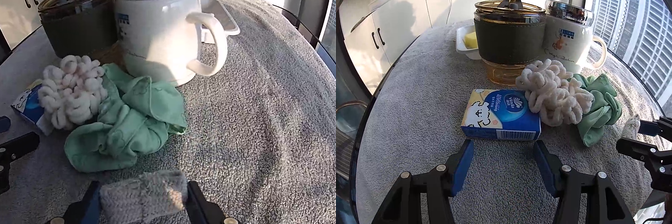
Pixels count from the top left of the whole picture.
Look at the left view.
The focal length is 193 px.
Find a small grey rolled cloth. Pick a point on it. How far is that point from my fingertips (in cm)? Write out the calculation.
Where the fingertips would meet: pixel (144, 189), depth ≈ 12.9 cm
Small grey rolled cloth: pixel (144, 198), depth ≈ 9.9 cm
Ahead = object depth - fingertip depth = 9.9 - 12.9 = -3.0 cm
Right of the fingertips ≈ 0.0 cm
Down from the fingertips ≈ -0.4 cm
Distance = sqrt(ahead^2 + right^2 + down^2) = sqrt((-3.0)^2 + 0.0^2 + (-0.4)^2) = 3.0 cm
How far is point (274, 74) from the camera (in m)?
0.199
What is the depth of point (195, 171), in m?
0.143
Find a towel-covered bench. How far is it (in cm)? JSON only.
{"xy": [283, 138], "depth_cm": 14.6}
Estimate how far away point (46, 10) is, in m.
0.146
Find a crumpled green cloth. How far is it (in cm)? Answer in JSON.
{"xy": [124, 125], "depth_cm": 12.1}
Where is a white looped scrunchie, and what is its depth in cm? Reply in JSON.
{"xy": [72, 94], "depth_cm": 14.5}
